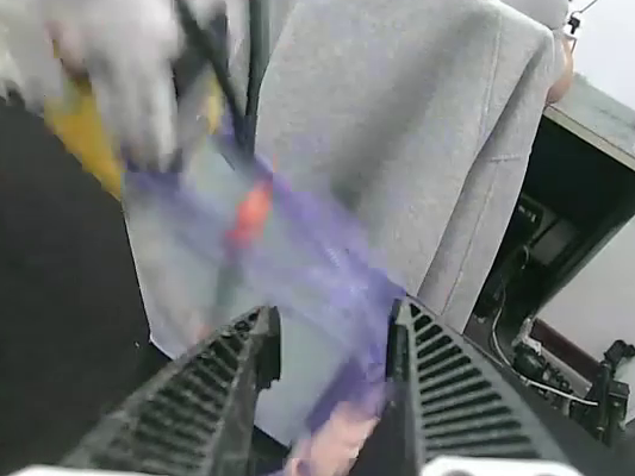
Which one is deeper in the image, the dark cabinet at <568, 207> or the spot at pixel <446, 16>? The dark cabinet at <568, 207>
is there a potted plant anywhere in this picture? no, there's no potted plant in view.
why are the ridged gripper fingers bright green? they're not green, they're black
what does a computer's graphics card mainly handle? rendering images and video
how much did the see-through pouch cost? can't tell from a photo
Quick check: how far is the spot at pixel <617, 180> from the spot at pixel <144, 401>? A rough figure will do. 1536 millimeters
What depth would a depth sensor at the camera report for the spot at pixel <597, 214>? A rough figure will do. 1450 millimeters
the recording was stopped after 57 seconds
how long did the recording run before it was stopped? 57 seconds
